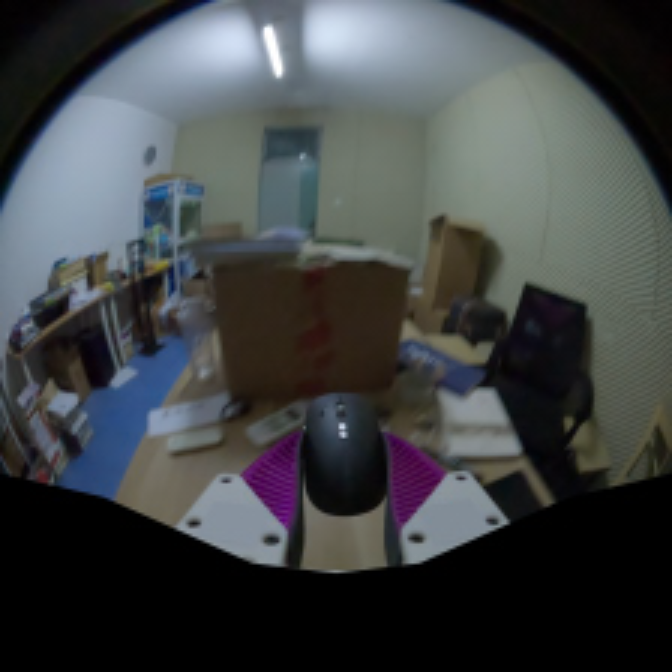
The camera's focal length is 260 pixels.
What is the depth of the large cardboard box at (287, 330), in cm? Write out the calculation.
Actual span ≈ 38.8 cm
Endpoints: (220, 330), (400, 330)
Span in pixels = 400 − 220 = 180 px
Distance from the camera = focal length × actual span ÷ span in pixels = 260 × 38.8 ÷ 180 = 56.0 cm
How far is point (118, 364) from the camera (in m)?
1.768
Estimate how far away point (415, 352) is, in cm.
78.9
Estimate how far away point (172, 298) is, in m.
2.733
